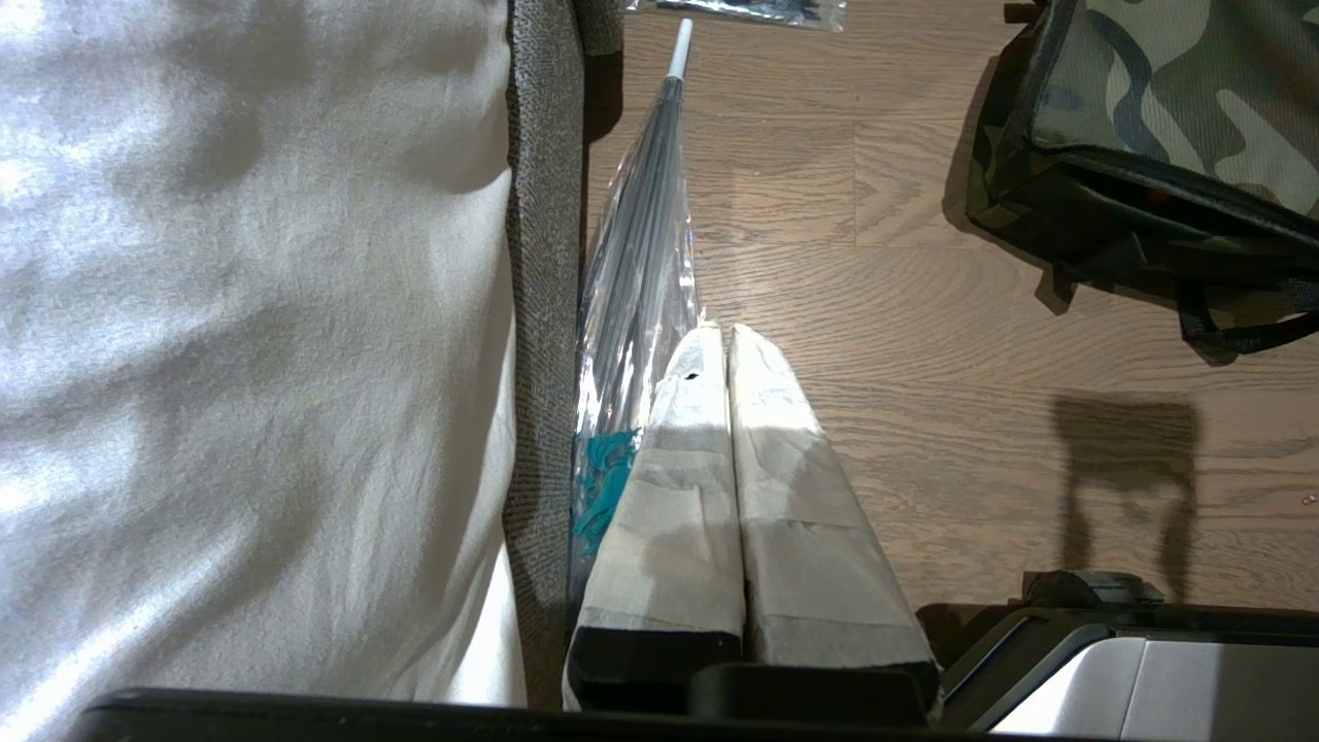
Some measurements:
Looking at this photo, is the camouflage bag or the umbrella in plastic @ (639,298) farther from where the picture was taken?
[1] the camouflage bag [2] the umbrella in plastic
2

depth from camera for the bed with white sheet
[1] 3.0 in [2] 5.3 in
2

